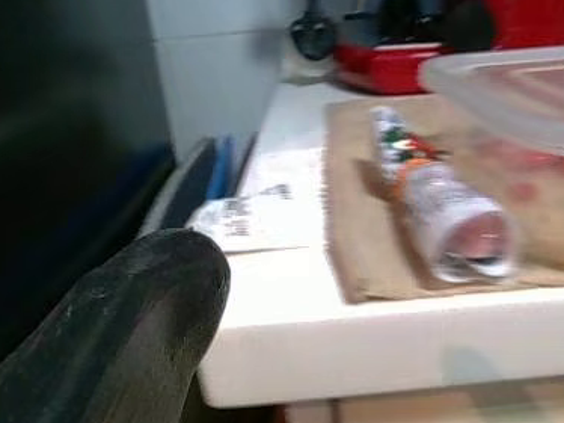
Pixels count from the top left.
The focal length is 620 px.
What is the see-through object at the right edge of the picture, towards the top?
It is a clear plastic container.

I need to know which is nearer the camera, pixel (388,5) or pixel (297,321).
pixel (297,321)

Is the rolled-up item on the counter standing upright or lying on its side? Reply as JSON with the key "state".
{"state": "lying on its side"}

What's the as-the-crow-flies distance from pixel (159,265) to the tube at (436,197)? Answer in m. Number only.
0.170

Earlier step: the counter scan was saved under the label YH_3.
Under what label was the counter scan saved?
The counter scan was saved under the label YH_3.

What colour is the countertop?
The countertop is white.

